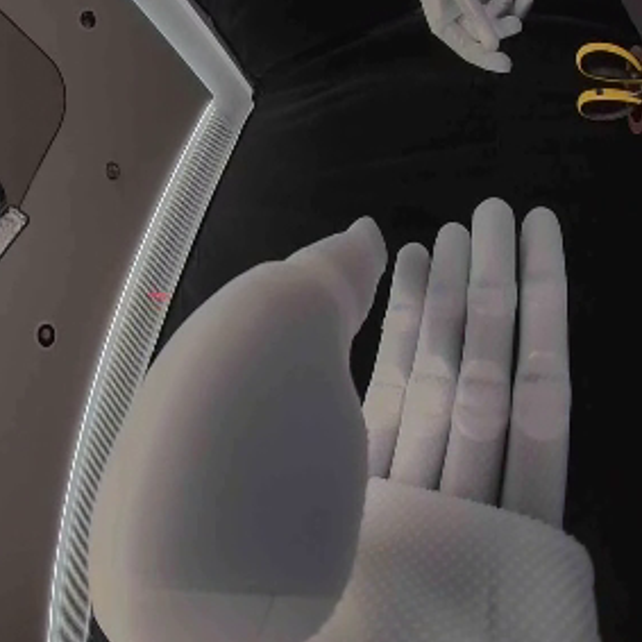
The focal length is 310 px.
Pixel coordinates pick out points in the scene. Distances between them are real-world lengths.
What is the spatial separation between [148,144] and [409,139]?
1.007 meters

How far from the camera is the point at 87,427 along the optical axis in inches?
37.43

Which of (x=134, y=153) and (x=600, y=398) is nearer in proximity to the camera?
(x=600, y=398)

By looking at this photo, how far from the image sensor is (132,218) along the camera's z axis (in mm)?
1062

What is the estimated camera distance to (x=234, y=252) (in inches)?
44.32

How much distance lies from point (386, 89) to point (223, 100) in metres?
0.814

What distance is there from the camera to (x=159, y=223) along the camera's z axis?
1.161 m

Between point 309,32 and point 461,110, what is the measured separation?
2.743ft

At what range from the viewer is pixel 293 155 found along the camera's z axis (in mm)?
1146

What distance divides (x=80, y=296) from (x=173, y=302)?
391 millimetres

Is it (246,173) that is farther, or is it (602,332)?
(246,173)

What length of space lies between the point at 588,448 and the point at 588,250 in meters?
0.333

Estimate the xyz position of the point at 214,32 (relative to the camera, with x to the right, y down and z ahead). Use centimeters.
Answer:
(-51.8, -112.0, 120.3)

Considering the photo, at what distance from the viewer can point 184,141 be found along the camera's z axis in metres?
1.209

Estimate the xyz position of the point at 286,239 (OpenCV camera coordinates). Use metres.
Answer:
(-0.112, -0.215, 0.999)

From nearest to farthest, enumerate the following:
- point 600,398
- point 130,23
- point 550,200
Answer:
point 600,398 → point 550,200 → point 130,23

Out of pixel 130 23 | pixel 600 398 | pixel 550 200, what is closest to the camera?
pixel 600 398

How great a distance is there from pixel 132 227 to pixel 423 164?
3.495ft

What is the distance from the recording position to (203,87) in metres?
1.234

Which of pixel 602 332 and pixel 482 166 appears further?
pixel 482 166

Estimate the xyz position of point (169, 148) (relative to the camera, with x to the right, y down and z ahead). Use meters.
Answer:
(-0.650, -0.592, 1.154)

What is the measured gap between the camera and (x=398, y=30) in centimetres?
107.4

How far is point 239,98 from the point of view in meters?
1.403
